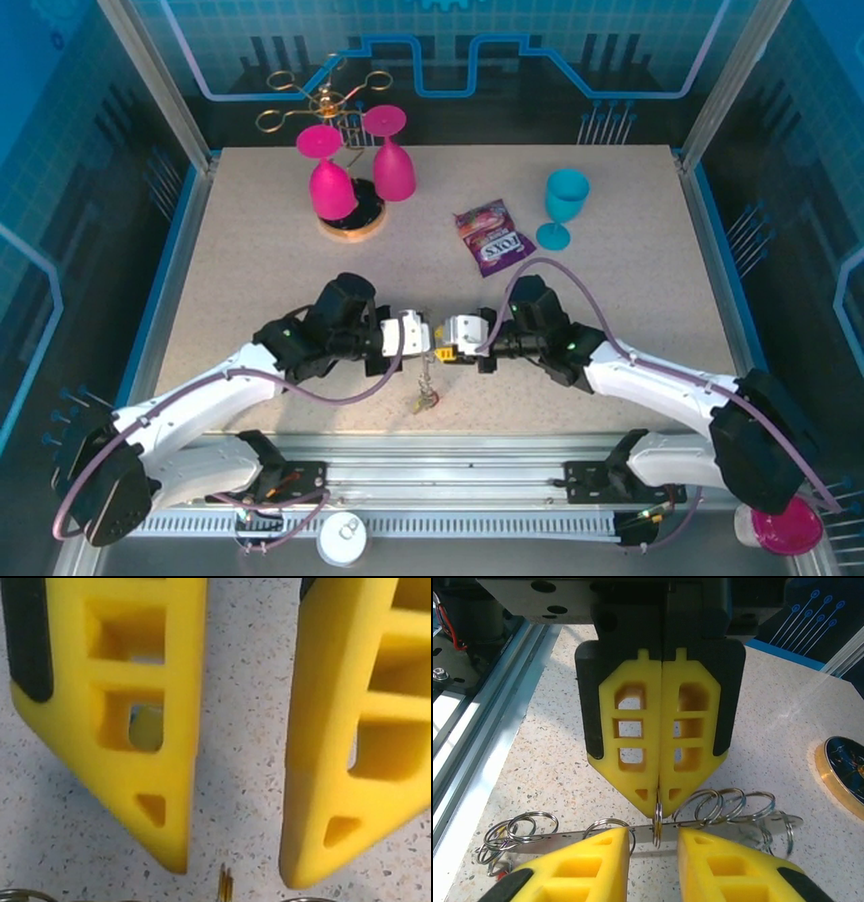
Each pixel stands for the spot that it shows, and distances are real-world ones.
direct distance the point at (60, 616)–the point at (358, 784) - 0.046 m
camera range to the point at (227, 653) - 0.306 m
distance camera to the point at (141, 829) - 0.076 m
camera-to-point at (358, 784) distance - 0.071 m
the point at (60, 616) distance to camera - 0.065 m
